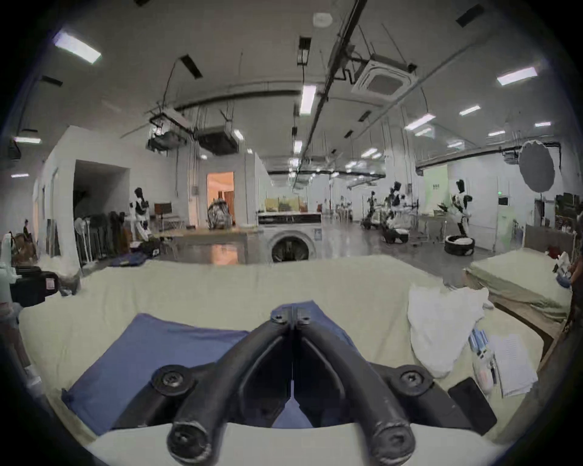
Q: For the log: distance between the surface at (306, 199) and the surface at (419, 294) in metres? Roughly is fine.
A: 7.3 meters
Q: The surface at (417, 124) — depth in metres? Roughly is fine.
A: 3.5 meters
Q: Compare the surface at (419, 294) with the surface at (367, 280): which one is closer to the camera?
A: The surface at (419, 294)
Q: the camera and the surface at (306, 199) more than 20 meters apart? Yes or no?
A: No
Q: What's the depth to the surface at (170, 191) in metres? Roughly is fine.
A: 5.2 meters
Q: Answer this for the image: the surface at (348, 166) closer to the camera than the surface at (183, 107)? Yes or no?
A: No
